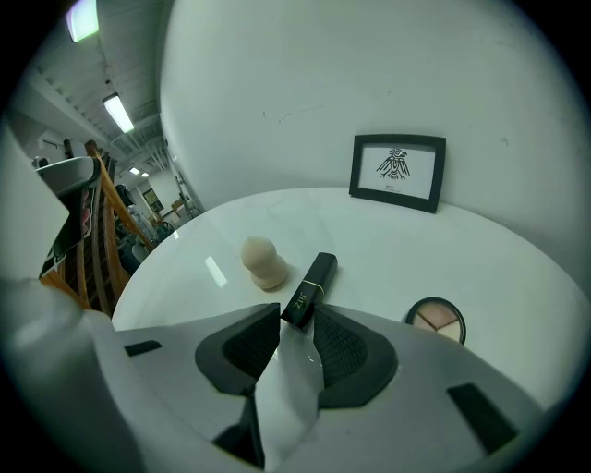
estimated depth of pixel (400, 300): 0.099 meters
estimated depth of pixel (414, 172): 0.167 meters
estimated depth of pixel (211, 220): 0.359 meters
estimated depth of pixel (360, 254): 0.150 meters
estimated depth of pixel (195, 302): 0.152 meters
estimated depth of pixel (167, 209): 3.779 meters
